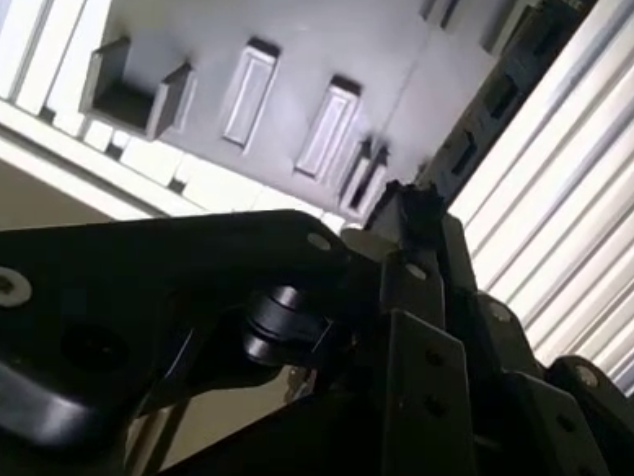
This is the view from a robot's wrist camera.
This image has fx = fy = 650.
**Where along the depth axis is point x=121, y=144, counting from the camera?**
That's 390 mm.

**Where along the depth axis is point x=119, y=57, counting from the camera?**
That's 348 mm.

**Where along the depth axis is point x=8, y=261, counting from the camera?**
That's 79 mm.

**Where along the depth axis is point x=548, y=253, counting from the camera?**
That's 388 mm.

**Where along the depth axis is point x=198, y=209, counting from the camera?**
That's 401 mm.

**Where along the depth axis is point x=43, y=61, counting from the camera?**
That's 371 mm.

